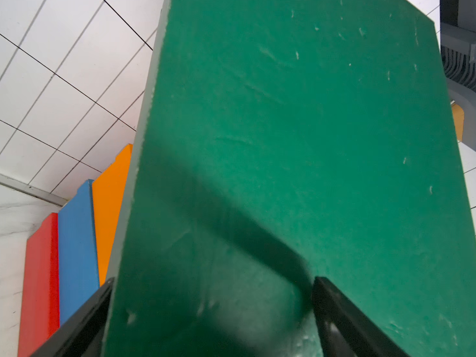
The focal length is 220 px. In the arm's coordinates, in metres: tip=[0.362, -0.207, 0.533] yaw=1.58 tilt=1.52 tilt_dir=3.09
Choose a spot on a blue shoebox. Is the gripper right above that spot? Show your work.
Blue shoebox: pixel (76, 245)
Spot straight below the gripper: (210, 286)
Offset right in the image ≈ 0.024 m, after correcting for the viewing angle (in raw pixels, the point is left of the landing spot)
Offset up in the image ≈ 0.208 m
Image right, in the arm's axes = (cos(yaw), sin(yaw)) = (cos(1.58), sin(1.58)) = (-0.009, 1.000)
Image up, in the arm's axes = (-sin(yaw), cos(yaw)) = (-1.000, -0.009)
Move = offset right · image right + offset up · image up = 0.024 · (-0.009, 1.000) + 0.208 · (-1.000, -0.009) = (-0.208, 0.022) m
Goal = tip + move = (0.362, -0.207) + (-0.208, 0.022) = (0.154, -0.185) m
Distance to move = √((-0.208)² + 0.022²) = 0.209 m
Lined up (within 0.02 m)? 0.209 ≥ 0.02, so no
